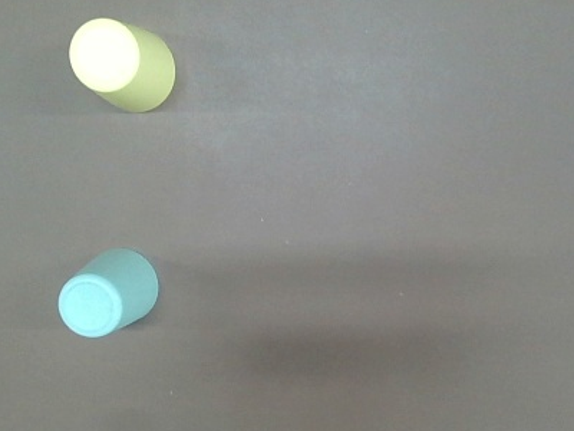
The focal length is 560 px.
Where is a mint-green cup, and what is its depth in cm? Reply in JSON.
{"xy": [112, 292], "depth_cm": 47.1}
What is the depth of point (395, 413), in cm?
57.2
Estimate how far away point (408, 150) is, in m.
0.526
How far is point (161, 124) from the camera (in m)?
0.529
